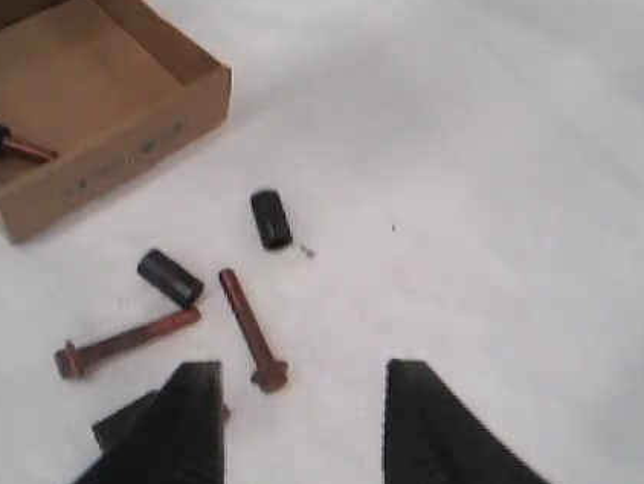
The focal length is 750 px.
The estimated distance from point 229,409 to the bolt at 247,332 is four centimetres.
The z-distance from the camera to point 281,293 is forty-one centimetres.
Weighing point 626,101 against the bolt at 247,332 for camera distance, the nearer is the bolt at 247,332.
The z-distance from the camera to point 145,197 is forty-three centimetres.
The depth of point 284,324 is forty-one centimetres.
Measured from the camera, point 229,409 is thirty-seven centimetres away.
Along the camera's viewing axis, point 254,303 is forty-one centimetres out.
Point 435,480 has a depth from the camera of nine centimetres.
